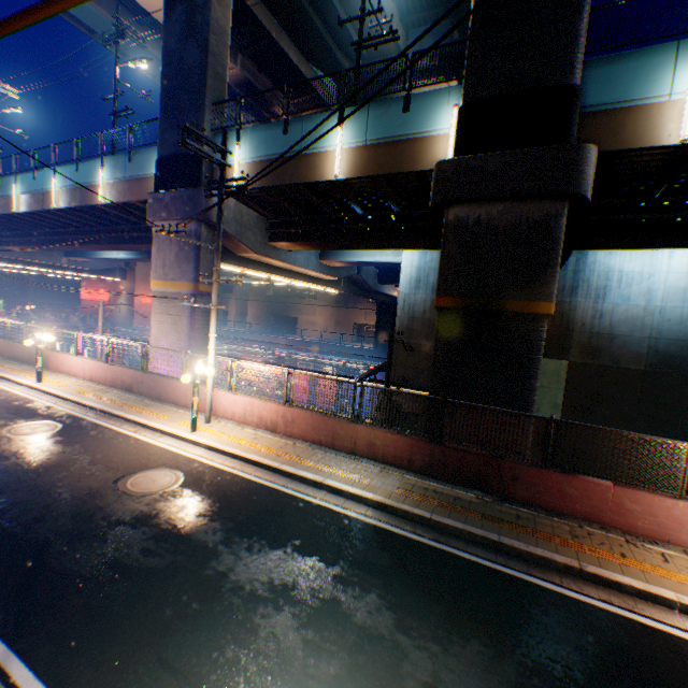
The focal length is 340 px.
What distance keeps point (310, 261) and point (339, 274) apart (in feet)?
14.0

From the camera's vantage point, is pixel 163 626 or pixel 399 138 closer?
pixel 163 626

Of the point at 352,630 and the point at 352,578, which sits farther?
the point at 352,578

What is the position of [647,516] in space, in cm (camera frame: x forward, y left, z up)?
(743, -656, -373)

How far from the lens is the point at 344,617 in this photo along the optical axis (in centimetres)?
509

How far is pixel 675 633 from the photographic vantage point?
533 centimetres

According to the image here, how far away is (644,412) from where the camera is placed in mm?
16156

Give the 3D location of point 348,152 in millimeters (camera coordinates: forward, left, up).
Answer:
(12789, -180, 7134)

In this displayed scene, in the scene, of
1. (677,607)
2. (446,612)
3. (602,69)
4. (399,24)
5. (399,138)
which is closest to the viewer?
(446,612)

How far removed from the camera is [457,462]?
915 cm

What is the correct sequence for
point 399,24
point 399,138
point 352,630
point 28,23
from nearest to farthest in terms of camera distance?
point 28,23 → point 352,630 → point 399,138 → point 399,24

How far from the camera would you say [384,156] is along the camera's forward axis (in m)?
12.2

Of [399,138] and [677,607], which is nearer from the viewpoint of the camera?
[677,607]

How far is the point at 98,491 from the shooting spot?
776cm

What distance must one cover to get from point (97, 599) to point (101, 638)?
731 mm

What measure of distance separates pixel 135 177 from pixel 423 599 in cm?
2183

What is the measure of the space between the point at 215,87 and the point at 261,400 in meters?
14.2

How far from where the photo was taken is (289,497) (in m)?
8.25

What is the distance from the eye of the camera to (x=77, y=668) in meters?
4.08

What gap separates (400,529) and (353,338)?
52151mm

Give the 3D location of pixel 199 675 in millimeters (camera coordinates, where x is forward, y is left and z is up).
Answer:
(4117, 1731, -3969)

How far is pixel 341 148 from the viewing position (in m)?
12.9

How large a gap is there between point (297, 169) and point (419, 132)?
4945 mm
